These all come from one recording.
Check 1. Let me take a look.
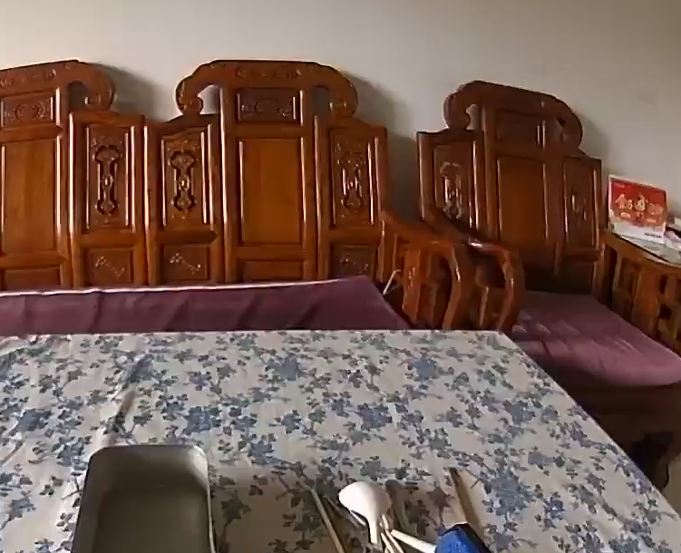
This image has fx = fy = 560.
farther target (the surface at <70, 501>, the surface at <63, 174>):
the surface at <63, 174>
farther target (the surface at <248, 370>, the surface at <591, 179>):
the surface at <591, 179>
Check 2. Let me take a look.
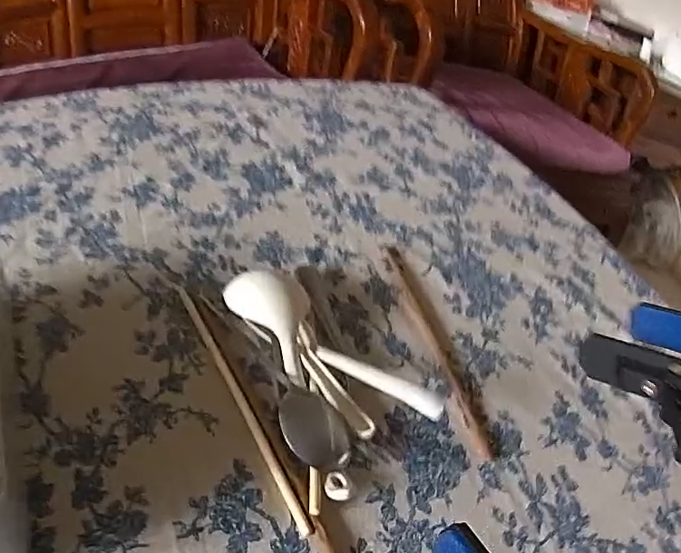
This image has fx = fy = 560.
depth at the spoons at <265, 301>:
0.33m
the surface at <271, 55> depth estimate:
1.20m
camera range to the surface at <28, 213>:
0.42m
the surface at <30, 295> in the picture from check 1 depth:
1.37m
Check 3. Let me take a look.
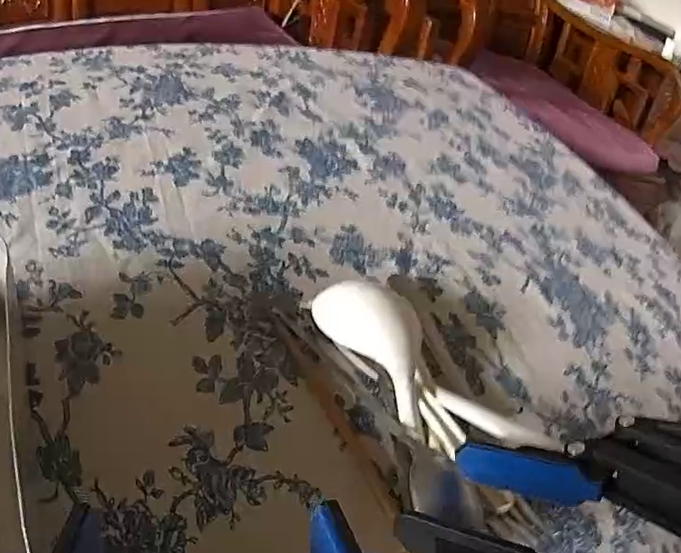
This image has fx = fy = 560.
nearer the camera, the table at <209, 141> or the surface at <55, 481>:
the surface at <55, 481>
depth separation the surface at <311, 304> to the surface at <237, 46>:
0.32m
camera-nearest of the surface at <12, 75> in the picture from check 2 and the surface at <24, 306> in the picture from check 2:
the surface at <24, 306> in the picture from check 2
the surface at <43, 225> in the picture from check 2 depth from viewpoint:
0.41m
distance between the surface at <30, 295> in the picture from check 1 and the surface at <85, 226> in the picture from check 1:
0.25m
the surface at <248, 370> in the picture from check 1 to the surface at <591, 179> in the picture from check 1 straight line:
1.50m
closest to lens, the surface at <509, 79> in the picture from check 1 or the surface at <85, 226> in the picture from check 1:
the surface at <85, 226> in the picture from check 1
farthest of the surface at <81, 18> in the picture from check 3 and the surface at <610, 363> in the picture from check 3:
the surface at <81, 18> in the picture from check 3
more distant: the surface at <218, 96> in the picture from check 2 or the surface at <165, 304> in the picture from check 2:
the surface at <218, 96> in the picture from check 2
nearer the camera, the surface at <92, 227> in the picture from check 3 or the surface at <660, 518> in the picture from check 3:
the surface at <660, 518> in the picture from check 3
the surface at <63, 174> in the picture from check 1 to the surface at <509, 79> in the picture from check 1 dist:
1.42m
